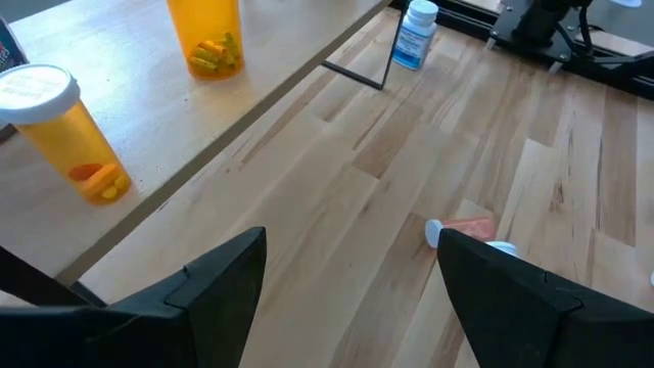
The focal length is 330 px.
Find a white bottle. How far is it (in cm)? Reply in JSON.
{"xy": [419, 26], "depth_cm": 45.0}
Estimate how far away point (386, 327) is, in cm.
27.4
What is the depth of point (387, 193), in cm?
35.7
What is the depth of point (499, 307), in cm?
7.6
